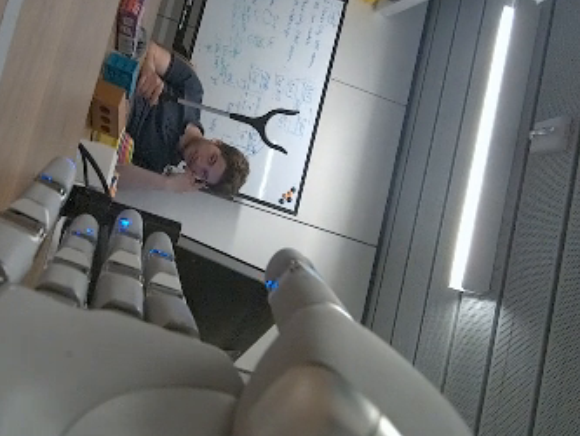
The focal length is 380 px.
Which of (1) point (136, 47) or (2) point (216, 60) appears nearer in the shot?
(1) point (136, 47)

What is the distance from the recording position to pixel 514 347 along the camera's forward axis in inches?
67.43

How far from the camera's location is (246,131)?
2.070m

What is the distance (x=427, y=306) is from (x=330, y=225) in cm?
65.9

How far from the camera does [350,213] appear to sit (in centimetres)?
254.4

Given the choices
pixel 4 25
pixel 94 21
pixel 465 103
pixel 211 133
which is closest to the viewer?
pixel 4 25

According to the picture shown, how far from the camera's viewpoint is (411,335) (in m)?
2.174

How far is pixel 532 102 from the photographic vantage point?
6.387 ft

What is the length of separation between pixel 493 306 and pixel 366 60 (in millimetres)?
1515

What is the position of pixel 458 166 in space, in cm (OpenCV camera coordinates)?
(81.0, -24.0, 223.5)

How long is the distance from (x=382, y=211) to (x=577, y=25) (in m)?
1.152

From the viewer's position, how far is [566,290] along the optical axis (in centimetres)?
161.2

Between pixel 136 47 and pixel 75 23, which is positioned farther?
pixel 136 47

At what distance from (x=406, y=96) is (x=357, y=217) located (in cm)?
78.8

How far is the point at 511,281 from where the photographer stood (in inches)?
70.80

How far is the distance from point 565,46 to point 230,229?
1632mm

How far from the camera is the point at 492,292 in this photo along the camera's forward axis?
1.853 metres

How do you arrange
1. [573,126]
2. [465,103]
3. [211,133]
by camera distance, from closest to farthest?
1. [573,126]
2. [211,133]
3. [465,103]

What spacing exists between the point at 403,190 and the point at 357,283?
0.578 m

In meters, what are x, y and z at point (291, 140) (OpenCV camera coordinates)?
(-0.012, -0.388, 2.162)

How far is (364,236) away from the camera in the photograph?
257.7 cm

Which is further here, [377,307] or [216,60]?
[377,307]

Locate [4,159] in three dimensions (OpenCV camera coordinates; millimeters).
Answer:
(-204, -39, 237)
